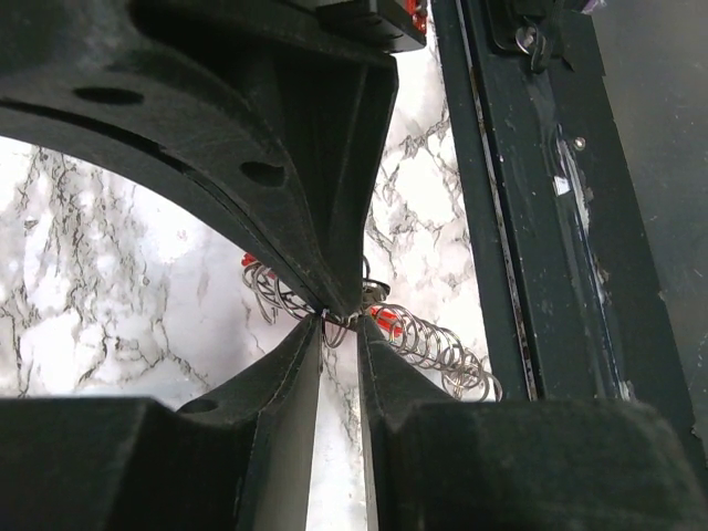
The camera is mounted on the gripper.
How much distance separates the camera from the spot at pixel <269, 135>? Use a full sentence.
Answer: The picture puts the spot at pixel <269, 135> at a depth of 2.8 inches.
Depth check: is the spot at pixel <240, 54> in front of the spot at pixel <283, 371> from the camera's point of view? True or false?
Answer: true
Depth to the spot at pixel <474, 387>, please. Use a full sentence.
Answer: The depth at the spot at pixel <474, 387> is 11.2 inches.
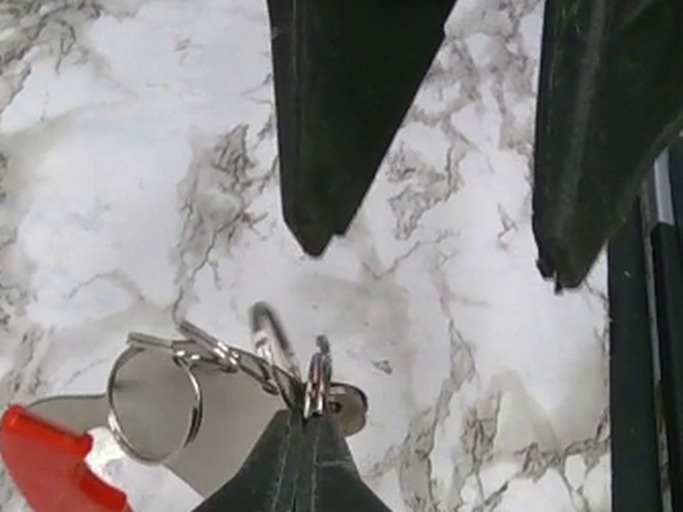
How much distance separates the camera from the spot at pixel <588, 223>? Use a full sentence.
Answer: The picture puts the spot at pixel <588, 223> at a depth of 4.6 inches.
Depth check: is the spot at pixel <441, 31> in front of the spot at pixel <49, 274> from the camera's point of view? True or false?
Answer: true
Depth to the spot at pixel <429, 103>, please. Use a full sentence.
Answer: The depth at the spot at pixel <429, 103> is 19.1 inches.
